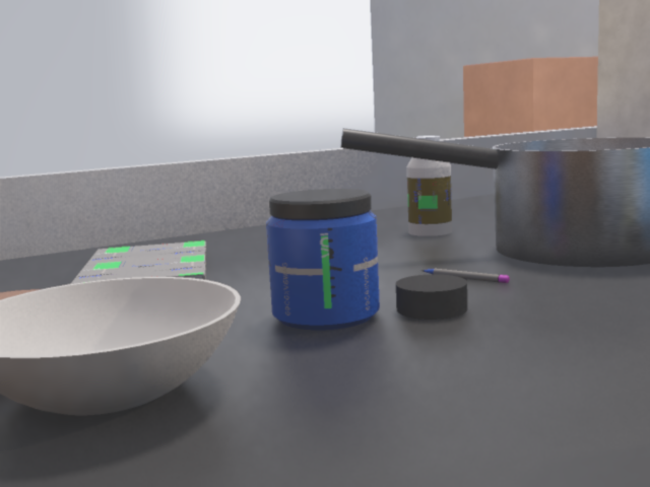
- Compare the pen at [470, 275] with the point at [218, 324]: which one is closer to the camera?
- The point at [218, 324].
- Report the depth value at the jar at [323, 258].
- Around 554 millimetres.
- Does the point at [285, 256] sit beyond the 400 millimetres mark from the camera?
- Yes.
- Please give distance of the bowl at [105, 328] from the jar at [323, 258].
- Around 166 millimetres.
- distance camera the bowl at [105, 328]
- Around 530 millimetres.
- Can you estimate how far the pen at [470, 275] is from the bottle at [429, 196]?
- Around 245 millimetres.
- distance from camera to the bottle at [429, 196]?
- Around 929 millimetres.
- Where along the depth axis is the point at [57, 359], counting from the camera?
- Around 377 millimetres.
